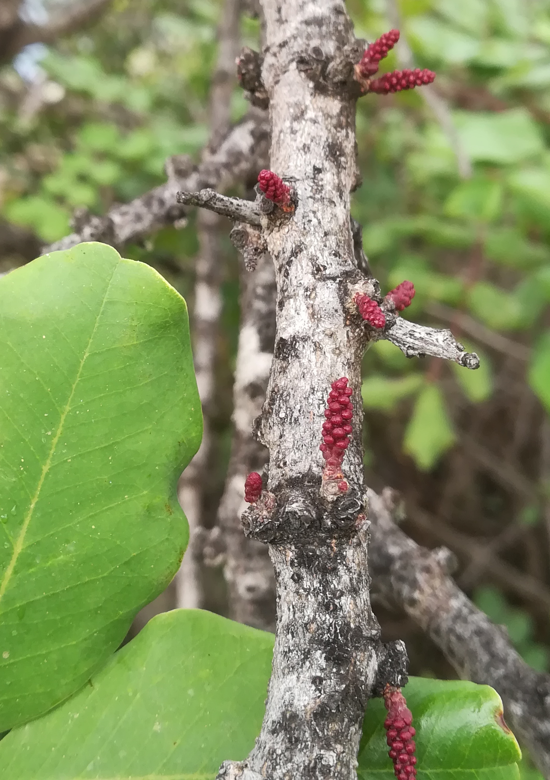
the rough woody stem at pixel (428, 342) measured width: 0.4 cm
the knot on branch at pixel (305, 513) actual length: 1.7 cm
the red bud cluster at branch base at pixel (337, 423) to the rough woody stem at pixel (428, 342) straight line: 1.7 cm
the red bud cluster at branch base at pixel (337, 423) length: 1.5 cm
